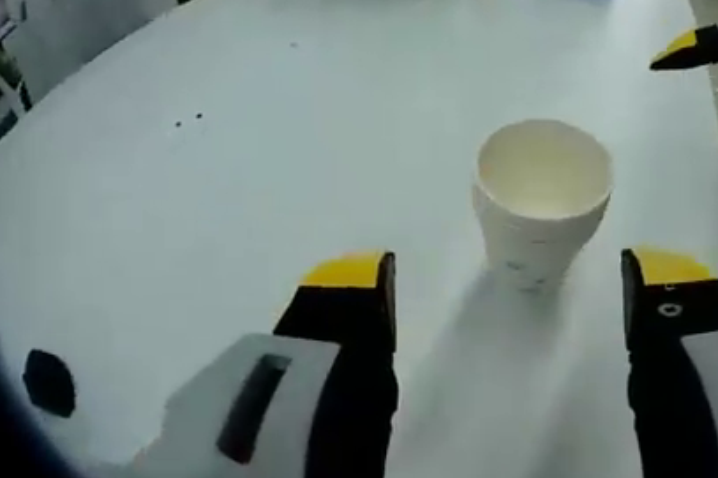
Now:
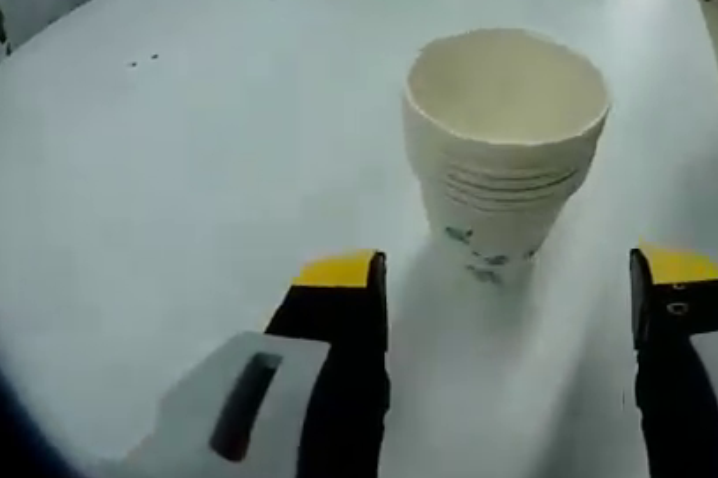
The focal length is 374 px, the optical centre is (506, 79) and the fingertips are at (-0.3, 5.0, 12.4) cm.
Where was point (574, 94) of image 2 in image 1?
[588, 165]
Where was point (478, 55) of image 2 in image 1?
[519, 143]
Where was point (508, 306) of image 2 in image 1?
[542, 318]
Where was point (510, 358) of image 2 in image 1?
[540, 365]
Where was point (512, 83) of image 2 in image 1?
[543, 159]
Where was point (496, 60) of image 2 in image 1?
[535, 146]
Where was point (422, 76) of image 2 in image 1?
[482, 167]
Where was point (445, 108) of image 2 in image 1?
[500, 185]
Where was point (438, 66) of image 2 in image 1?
[492, 157]
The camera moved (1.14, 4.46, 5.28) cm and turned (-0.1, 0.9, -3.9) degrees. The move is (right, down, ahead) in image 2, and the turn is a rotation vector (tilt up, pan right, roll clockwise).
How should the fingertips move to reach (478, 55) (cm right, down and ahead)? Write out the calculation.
Match in image 1: (519, 143)
Lens distortion: small
Without the rotation = (519, 143) rotated by (0.1, -0.9, 3.9) degrees = (509, 143)
Parallax in y = 143 - 55 = 88 px
Pixels from centre = 143 - 79 = 64 px
Depth = (focal length · move down - pixels from centre · move ahead) / parallax = (374 · 4.46 - 64 · 5.28) / 88 = (1668.04 - 337.92) / 88 = 1330.12 / 88 = 15.1 cm
Right of the camera = (x - centre x) · depth / focal length = (478 - 506) · 15.1 / 374 = -1.1 cm
Down from the camera = (y - centre y) · depth / focal length = (55 - 79) · 15.1 / 374 = -1.0 cm
From the fingertips = (right, down, depth) - fingertips = (-1.1, -1.0, 15.1) - (-0.3, 5.0, 12.4) = (-0.8, -6.0, 2.7) cm
Would the fingertips close on that exact spot? no
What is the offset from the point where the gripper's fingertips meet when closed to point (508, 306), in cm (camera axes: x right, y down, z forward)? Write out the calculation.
Match in image 1: (542, 318)
Lens distortion: too large to triangulate
Depth by eye ≈ 16.2 cm
Right of the camera ≈ 0.1 cm
Down from the camera ≈ 11.3 cm
From the fingertips = (right, down, depth) - fingertips = (0.1, 11.3, 16.2) - (-0.3, 5.0, 12.4) = (0.4, 6.3, 3.8) cm
Would the fingertips close on that exact spot? no
